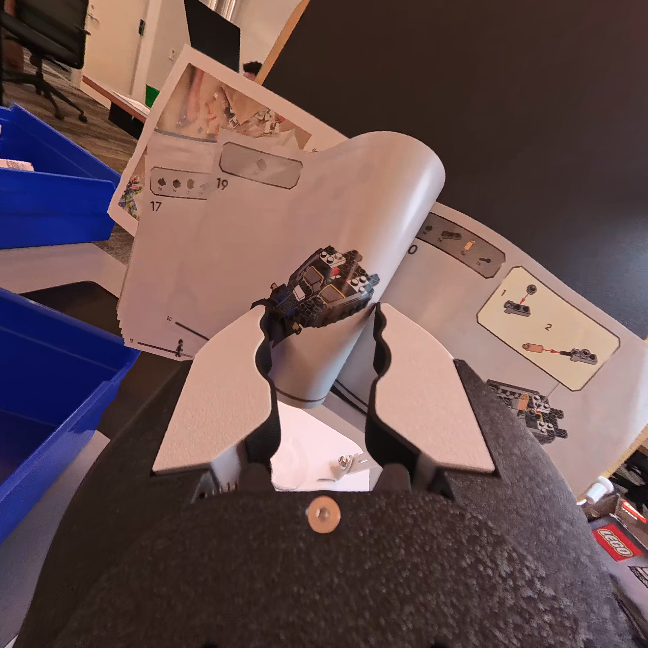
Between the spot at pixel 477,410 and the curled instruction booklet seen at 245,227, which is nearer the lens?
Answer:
The spot at pixel 477,410.
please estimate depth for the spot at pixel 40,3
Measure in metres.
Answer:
2.387 m.
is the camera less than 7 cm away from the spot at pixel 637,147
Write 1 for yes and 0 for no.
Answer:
0
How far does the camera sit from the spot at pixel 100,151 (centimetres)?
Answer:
258.7 cm.
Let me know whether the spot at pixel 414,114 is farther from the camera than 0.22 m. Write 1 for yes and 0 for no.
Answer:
0
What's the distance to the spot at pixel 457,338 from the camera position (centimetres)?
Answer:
15.8 cm.
